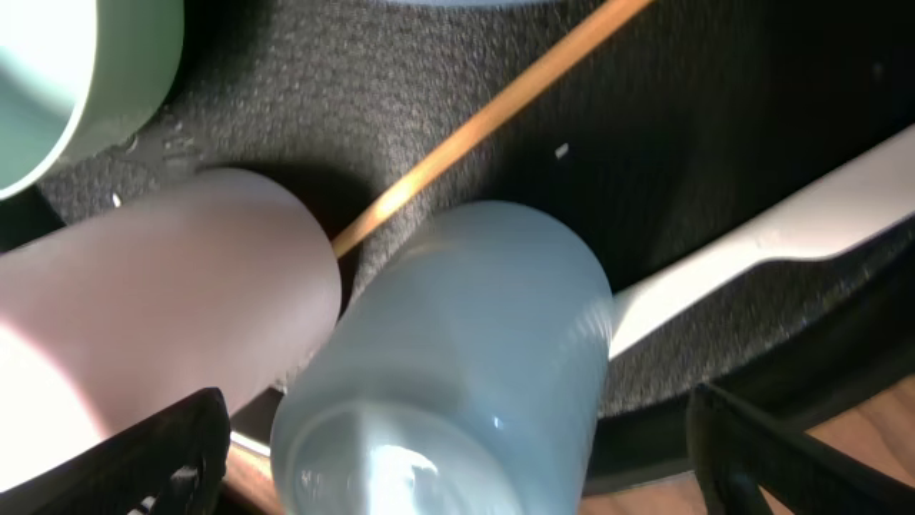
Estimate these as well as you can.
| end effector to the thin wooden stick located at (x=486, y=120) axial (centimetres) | 7.1 |
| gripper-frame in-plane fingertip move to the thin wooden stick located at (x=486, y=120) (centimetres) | 1.0 right / 5.0 up |
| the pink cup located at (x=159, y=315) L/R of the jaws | left |
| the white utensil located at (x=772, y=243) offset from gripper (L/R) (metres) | 0.094 right |
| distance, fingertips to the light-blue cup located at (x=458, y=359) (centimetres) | 1.7 |
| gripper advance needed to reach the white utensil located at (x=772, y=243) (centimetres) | 5.3 |
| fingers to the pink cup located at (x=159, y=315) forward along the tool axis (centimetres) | 1.6 |
